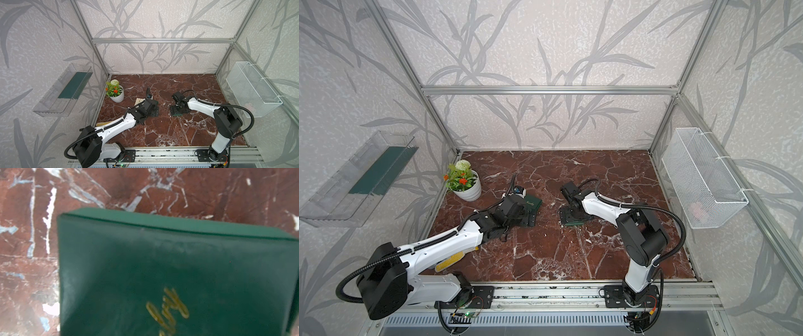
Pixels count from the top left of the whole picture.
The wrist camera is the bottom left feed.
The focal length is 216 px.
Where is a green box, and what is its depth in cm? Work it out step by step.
Location: (169, 263)
Edge pixels: (60, 314), (297, 314)
Size in pixels = 297 - 60 = 237 px
True size: about 8.5 cm
Depth = focal length * true size / size in pixels = 216 * 8.5 / 237 = 7.7 cm
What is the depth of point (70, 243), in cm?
7.5
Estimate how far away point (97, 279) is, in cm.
7.6
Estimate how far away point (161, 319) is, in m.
0.08
